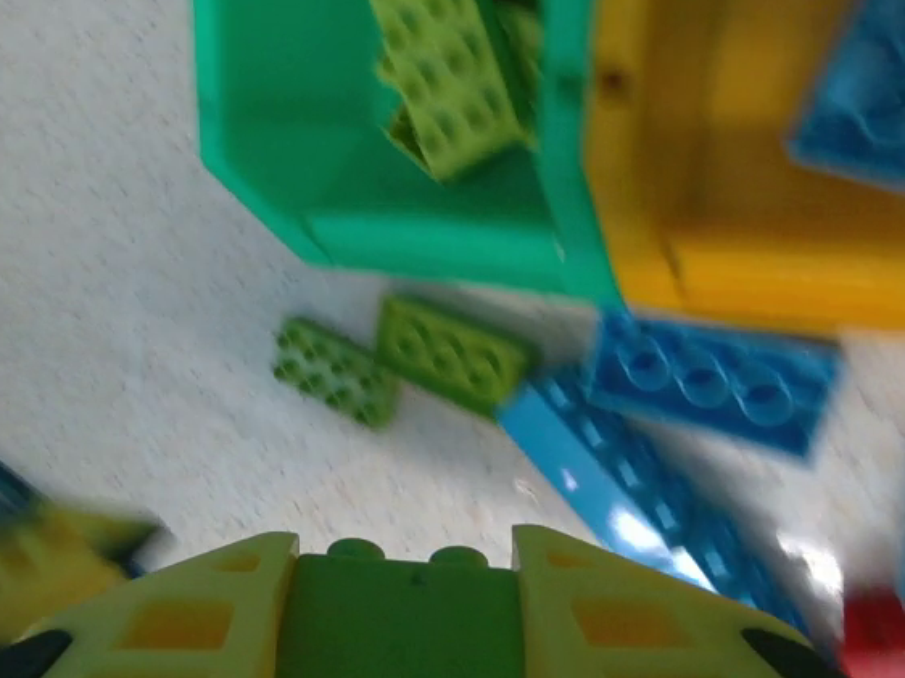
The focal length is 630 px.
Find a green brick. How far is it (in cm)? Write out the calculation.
Position in the image: (474, 364)
Edges: (435, 393), (465, 318)
Size in pixels = √((465 - 435)² + (393 - 318)²) = 81 px
Actual size ≈ 3.2 cm
Distance from the camera = focal length × actual size / size in pixels = 630 × 3.2 / 81 = 24.9 cm
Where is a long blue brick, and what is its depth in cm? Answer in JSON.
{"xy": [760, 388], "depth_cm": 17.2}
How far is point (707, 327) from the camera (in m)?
0.18
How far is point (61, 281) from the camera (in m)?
0.41
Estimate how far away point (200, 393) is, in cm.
35.3
